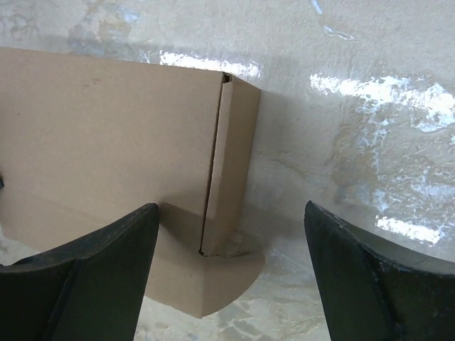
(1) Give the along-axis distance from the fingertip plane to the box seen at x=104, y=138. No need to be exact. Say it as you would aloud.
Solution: Three centimetres
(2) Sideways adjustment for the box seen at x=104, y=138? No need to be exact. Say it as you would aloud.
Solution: Left: seven centimetres
